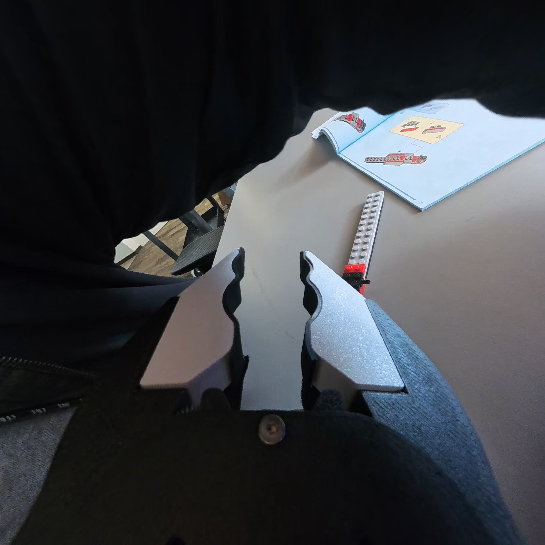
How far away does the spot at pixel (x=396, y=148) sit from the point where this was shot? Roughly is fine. about 27 centimeters
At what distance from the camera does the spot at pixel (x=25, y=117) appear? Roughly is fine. about 8 centimeters
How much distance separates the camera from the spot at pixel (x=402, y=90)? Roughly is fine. about 8 centimeters
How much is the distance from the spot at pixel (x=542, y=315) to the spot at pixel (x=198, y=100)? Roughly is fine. about 19 centimeters
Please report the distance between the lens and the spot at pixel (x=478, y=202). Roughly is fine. about 17 centimeters
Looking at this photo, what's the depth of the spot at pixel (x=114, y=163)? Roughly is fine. about 10 centimeters
